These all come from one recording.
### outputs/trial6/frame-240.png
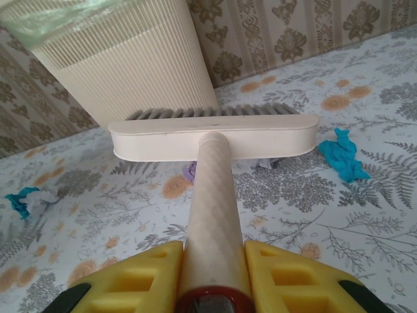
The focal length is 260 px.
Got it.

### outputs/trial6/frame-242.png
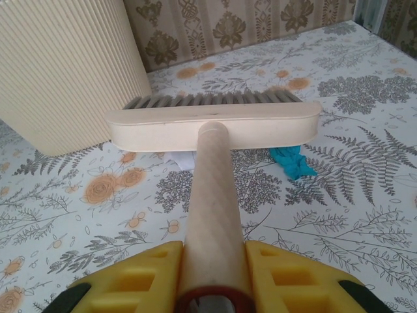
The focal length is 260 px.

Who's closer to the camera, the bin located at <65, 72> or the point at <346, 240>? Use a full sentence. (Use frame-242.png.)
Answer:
The nearer to the camera, of the bin located at <65, 72> and the point at <346, 240>, is the point at <346, 240>.
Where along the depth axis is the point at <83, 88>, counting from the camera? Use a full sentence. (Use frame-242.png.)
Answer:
The range from the camera to the point at <83, 88> is 31 cm.
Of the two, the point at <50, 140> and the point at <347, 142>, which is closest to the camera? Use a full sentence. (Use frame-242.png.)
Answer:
The point at <50, 140> and the point at <347, 142> differ in depth, and the closer of them is the point at <347, 142>.
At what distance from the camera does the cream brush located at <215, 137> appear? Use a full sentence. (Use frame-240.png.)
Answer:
Relative to the camera, the cream brush located at <215, 137> sits at a depth of 17 cm.
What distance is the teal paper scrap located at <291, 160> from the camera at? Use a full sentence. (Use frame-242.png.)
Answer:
The picture puts the teal paper scrap located at <291, 160> at a depth of 27 cm.
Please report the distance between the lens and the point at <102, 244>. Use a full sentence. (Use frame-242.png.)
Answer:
The estimated depth of the point at <102, 244> from the camera is 27 cm.
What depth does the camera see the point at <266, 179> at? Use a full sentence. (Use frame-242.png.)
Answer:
The range from the camera to the point at <266, 179> is 29 cm.
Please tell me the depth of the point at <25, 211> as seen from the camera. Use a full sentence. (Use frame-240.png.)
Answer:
The picture puts the point at <25, 211> at a depth of 46 cm.
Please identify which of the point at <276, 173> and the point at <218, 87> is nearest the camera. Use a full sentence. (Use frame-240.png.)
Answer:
Comparing the point at <276, 173> with the point at <218, 87>, the nearer to the camera is the point at <276, 173>.
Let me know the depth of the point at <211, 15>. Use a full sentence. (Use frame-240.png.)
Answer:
In camera coordinates, the point at <211, 15> has a depth of 51 cm.
